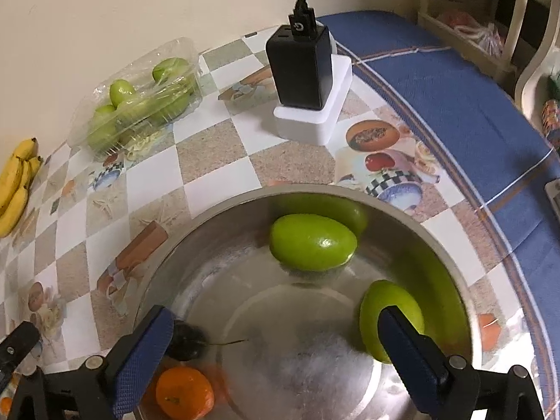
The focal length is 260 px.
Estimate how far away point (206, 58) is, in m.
0.320
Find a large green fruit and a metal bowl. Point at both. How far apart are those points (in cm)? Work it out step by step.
Large green fruit: at (304, 241), depth ≈ 15.8 cm
Metal bowl: at (306, 415), depth ≈ 14.5 cm
Difference across the image ≈ 11.9 cm
Depth difference = 15.8 − 14.5 = 1.3 cm
Total distance = √(difference across the image² + depth difference²) = √(11.9² + 1.3²) = 12.0 cm
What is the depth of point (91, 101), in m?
0.273
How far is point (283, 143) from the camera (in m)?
0.228
